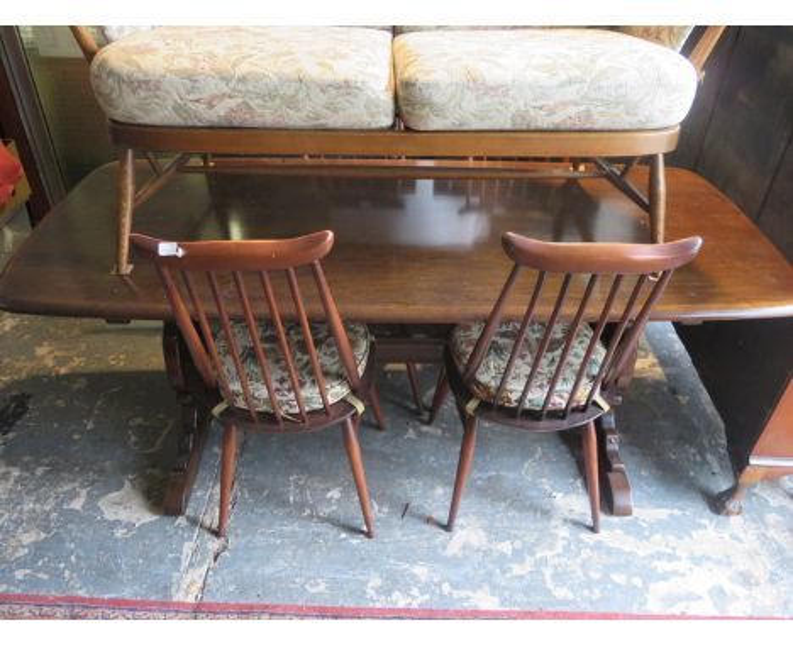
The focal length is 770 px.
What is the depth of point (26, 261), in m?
1.881
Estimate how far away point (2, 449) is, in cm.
237.2
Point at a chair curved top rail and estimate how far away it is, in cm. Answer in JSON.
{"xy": [239, 253], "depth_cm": 147.0}
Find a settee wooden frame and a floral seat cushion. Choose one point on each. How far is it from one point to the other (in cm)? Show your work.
Settee wooden frame: pixel (392, 154), depth ~ 175.8 cm
Floral seat cushion: pixel (248, 78), depth ~ 166.3 cm
Difference in the image plane ~ 34.1 cm
Depth difference = 175.8 - 166.3 = 9.5 cm
Straight-line distance = sqrt(difference in the image plane**2 + depth difference**2) = sqrt(34.1**2 + 9.5**2) = 35.4 cm
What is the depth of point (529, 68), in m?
1.671
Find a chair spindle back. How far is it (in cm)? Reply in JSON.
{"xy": [595, 270], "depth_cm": 150.0}
